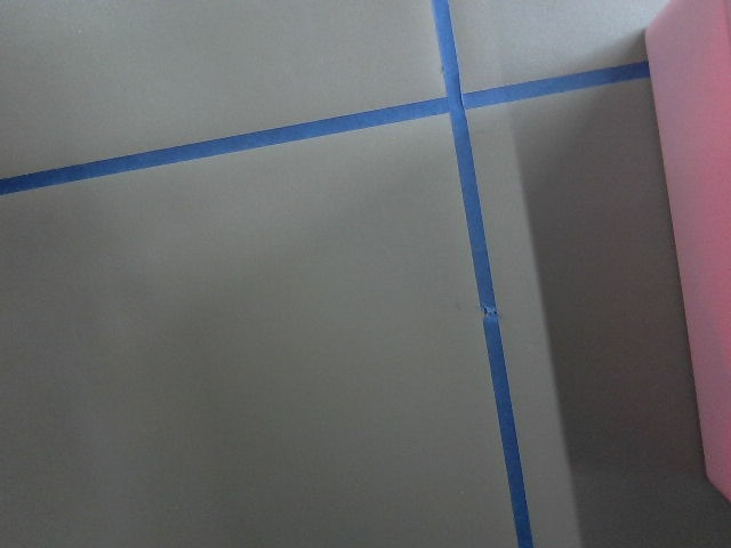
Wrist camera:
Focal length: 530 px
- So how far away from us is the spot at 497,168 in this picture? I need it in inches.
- 13.2 inches.
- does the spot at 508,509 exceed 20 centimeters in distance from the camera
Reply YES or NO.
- YES.
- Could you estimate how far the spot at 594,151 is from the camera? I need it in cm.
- It's about 33.2 centimeters away.
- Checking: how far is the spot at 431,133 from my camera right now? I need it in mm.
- Around 335 millimeters.
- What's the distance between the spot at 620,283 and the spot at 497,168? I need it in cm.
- Around 10.8 centimeters, point to point.
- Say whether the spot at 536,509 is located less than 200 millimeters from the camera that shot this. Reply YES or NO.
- NO.
